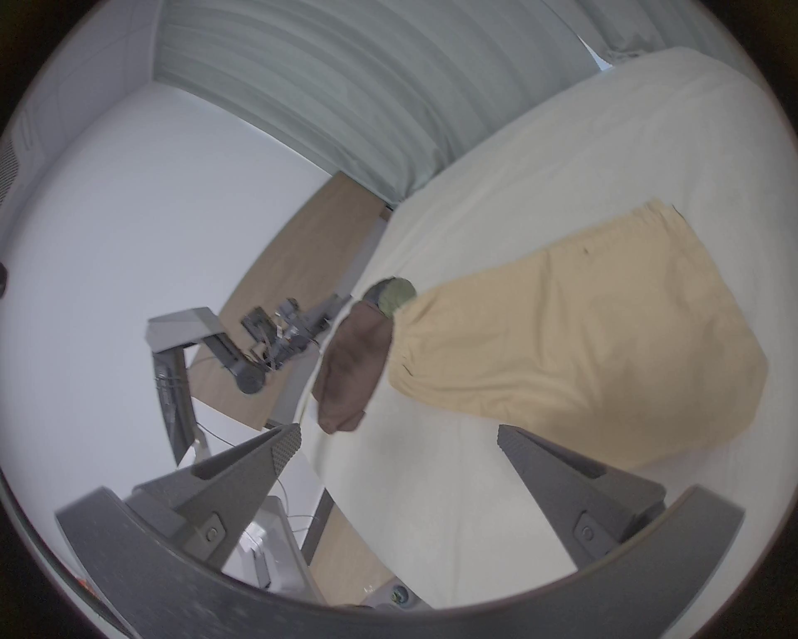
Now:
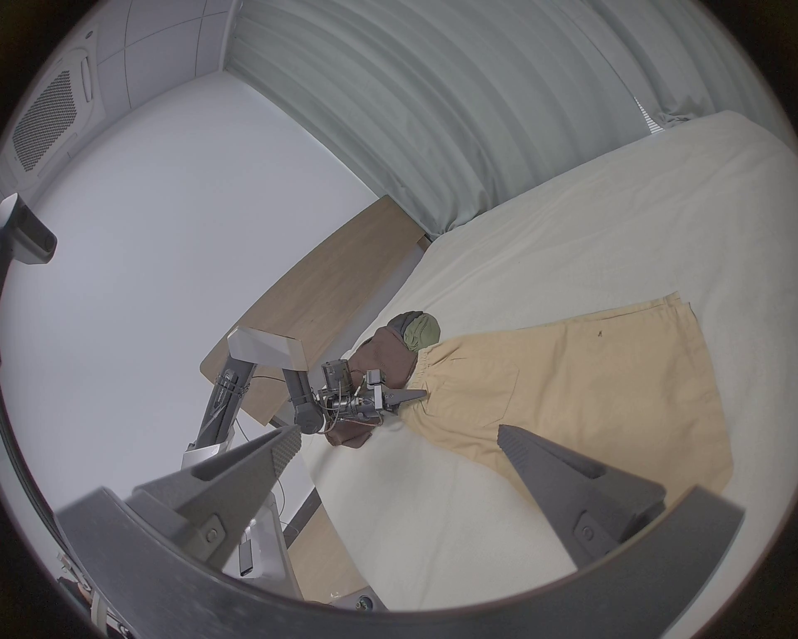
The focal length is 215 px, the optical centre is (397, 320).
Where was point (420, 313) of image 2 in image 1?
[392, 279]
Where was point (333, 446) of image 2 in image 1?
[329, 433]
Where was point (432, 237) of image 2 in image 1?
[393, 206]
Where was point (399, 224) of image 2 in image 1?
[357, 198]
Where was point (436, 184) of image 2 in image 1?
[388, 151]
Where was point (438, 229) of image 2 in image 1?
[398, 196]
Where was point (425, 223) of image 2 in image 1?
[384, 192]
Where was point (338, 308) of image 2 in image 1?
[309, 295]
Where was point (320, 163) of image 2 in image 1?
[264, 151]
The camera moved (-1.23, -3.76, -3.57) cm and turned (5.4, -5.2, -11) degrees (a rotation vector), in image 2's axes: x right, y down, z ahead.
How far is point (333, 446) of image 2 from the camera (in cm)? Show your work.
Same point in image 1: (329, 433)
Lens distortion: too large to triangulate
Depth by eye ≈ 53.9 cm
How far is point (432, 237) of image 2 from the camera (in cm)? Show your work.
Same point in image 1: (393, 206)
Lens distortion: too large to triangulate
Depth by eye ≈ 146.1 cm
